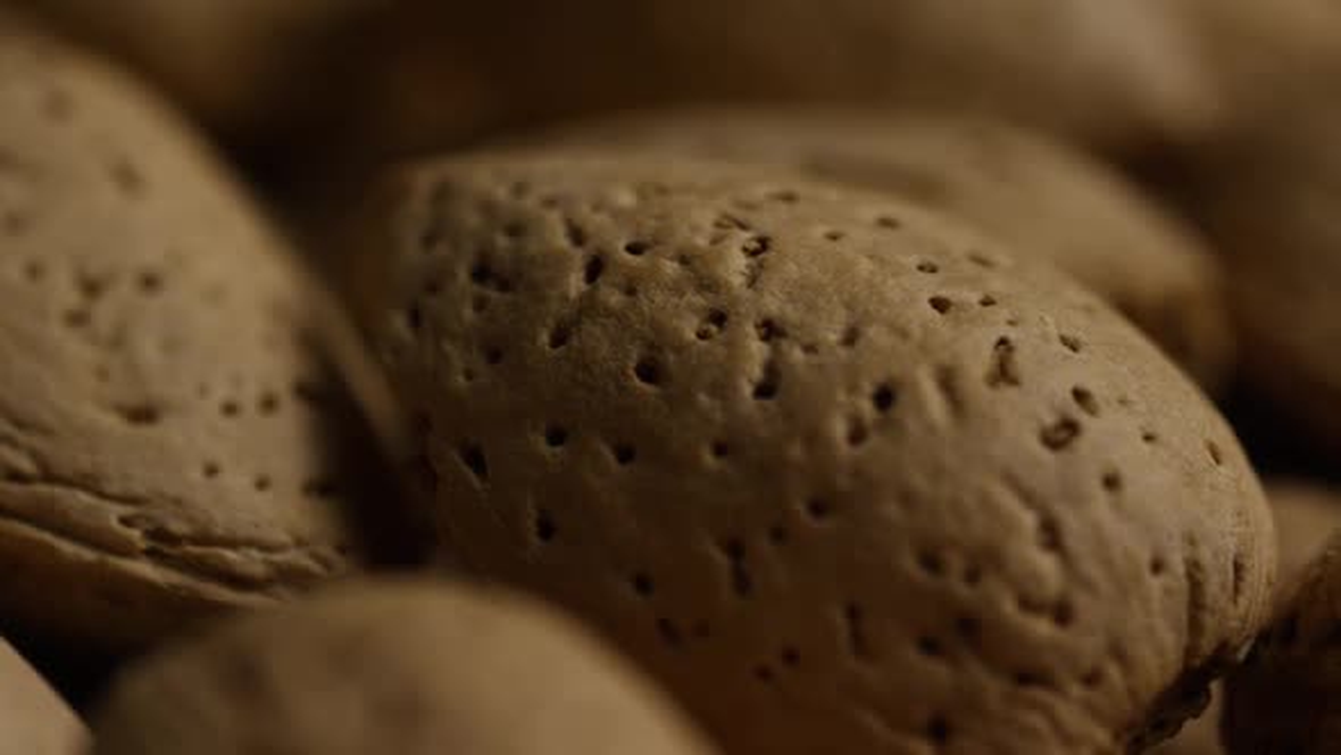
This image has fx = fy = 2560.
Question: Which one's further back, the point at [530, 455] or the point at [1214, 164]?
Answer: The point at [1214, 164] is the more distant one.

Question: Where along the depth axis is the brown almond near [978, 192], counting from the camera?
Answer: Looks like 0.090 metres.

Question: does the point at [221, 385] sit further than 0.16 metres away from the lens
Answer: Nope

